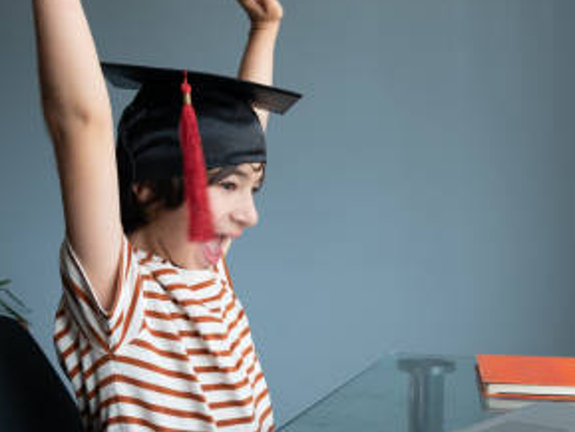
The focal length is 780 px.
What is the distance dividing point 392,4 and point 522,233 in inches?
40.2

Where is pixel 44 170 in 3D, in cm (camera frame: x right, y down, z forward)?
(-109, -20, 361)

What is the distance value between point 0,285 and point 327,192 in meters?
1.57

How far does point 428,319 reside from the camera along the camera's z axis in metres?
2.97

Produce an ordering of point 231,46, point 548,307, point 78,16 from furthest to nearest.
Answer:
point 231,46, point 548,307, point 78,16

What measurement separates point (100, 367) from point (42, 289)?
2.76 m

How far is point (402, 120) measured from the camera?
9.89 ft

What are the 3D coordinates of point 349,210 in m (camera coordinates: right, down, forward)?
(0.25, -0.02, 3.10)

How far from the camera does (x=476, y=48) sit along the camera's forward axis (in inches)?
115

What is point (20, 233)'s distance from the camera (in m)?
3.63

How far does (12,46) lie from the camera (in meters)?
3.68

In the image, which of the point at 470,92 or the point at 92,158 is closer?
the point at 92,158

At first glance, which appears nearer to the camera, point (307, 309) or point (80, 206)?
point (80, 206)

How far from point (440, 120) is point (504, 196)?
38cm

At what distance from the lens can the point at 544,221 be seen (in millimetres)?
2809

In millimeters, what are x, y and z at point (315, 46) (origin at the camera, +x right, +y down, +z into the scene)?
(116, -681, 3146)

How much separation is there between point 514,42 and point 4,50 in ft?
7.54

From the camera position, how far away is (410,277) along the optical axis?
9.86ft

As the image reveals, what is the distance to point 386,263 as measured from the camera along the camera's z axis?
3039mm

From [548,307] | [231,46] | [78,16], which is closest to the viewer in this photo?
[78,16]

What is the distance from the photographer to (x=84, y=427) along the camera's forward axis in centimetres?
106

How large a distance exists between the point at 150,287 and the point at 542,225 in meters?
2.11

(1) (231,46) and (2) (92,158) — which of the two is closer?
(2) (92,158)
